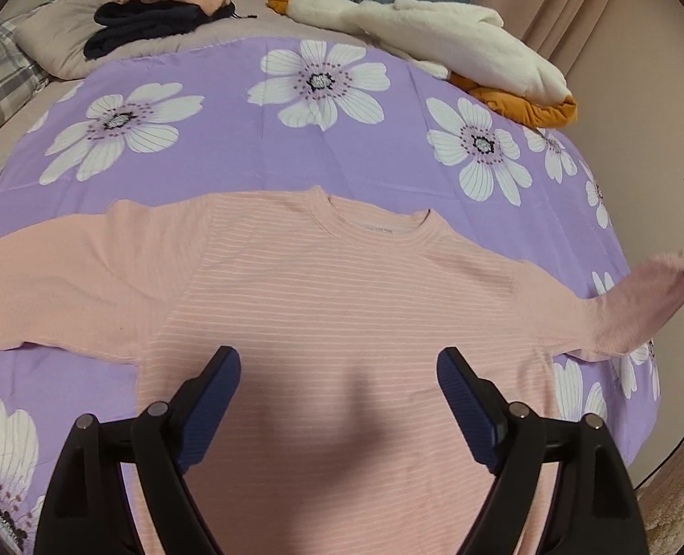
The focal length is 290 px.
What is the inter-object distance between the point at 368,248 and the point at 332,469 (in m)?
0.184

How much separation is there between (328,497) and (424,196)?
33.1 cm

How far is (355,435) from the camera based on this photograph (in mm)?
174

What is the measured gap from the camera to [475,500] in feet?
0.528

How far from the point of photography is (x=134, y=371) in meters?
0.154

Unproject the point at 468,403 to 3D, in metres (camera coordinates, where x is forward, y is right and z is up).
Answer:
(0.076, 0.039, -0.039)

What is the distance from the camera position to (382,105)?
0.402 m

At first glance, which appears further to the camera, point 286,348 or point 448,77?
point 448,77

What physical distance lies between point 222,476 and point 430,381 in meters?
0.166

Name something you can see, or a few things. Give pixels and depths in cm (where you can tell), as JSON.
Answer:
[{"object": "bedspread", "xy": [229, 165], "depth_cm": 28.0}, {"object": "pillow", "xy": [54, 46]}]

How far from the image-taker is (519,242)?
0.353m

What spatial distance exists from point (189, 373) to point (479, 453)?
0.173 meters

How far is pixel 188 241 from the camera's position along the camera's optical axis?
21.3cm

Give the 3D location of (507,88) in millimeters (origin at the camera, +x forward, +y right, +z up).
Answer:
(469, 377, 428)

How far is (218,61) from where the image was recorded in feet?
1.202

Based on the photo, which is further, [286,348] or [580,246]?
[580,246]

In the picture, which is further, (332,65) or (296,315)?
(332,65)

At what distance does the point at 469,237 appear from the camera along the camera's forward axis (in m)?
0.327
